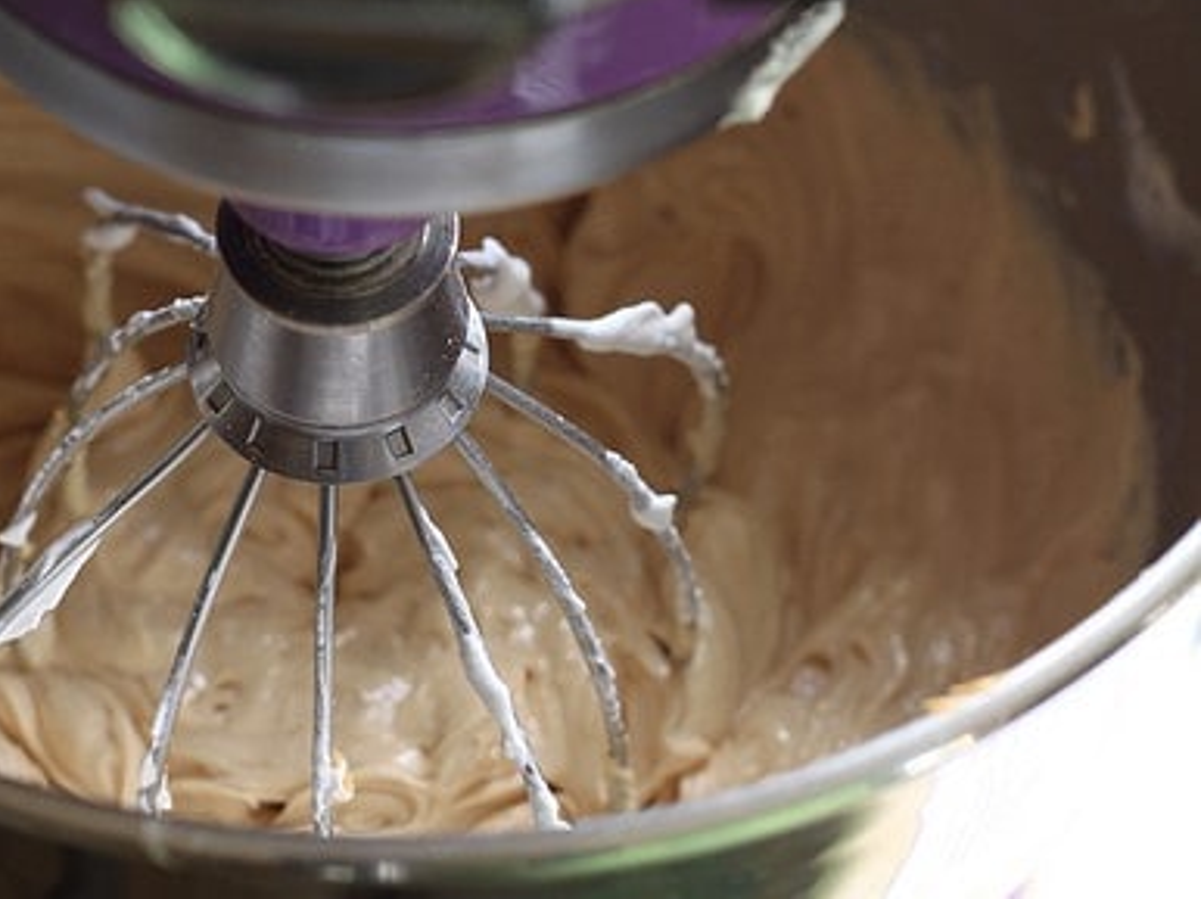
the wire whisk attachment depth from viewpoint: 54.5 centimetres
grip width for the wire whisk attachment: 10.3 centimetres
